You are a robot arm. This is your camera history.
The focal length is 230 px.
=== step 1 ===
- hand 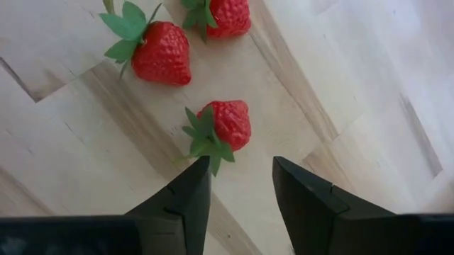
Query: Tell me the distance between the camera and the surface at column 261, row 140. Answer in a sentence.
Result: Relative to the camera, the surface at column 261, row 140 sits at a depth of 6.5 inches.
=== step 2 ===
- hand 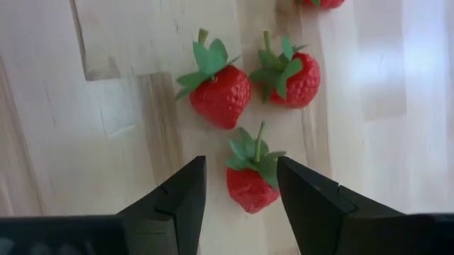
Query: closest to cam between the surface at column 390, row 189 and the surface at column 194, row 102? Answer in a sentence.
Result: The nearer to the camera, of the surface at column 390, row 189 and the surface at column 194, row 102, is the surface at column 194, row 102.
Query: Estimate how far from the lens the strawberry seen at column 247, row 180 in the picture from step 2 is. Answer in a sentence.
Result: In camera coordinates, the strawberry seen at column 247, row 180 in the picture from step 2 has a depth of 5.0 inches.
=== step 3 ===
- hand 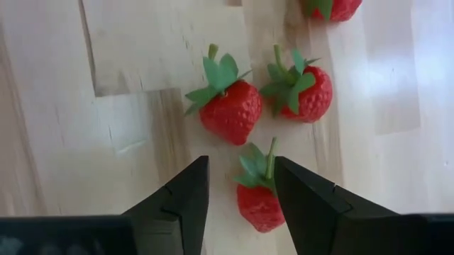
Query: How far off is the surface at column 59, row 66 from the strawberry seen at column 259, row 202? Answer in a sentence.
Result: A straight line from the strawberry seen at column 259, row 202 to the surface at column 59, row 66 would be 4.8 inches long.
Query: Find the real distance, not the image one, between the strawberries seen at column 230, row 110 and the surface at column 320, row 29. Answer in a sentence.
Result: Taking depth into account, the strawberries seen at column 230, row 110 and the surface at column 320, row 29 are 3.6 inches apart.
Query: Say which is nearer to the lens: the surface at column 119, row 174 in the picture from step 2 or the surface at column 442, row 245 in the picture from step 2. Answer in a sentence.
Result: Of the surface at column 119, row 174 in the picture from step 2 and the surface at column 442, row 245 in the picture from step 2, nearest the camera position is the surface at column 442, row 245 in the picture from step 2.
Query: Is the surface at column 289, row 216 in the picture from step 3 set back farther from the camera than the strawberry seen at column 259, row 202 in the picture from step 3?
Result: No.
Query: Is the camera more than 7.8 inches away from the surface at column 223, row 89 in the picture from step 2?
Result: No.
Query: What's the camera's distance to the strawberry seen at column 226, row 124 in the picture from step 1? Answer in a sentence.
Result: In camera coordinates, the strawberry seen at column 226, row 124 in the picture from step 1 has a depth of 5.2 inches.
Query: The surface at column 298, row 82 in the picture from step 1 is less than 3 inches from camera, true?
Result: No.
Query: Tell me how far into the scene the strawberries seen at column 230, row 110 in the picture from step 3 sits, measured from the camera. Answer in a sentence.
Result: The camera sees the strawberries seen at column 230, row 110 in the picture from step 3 at a depth of 4.3 inches.
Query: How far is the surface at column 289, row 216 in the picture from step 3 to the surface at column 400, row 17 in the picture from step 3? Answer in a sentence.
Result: The straight-line distance between the surface at column 289, row 216 in the picture from step 3 and the surface at column 400, row 17 in the picture from step 3 is 6.7 inches.
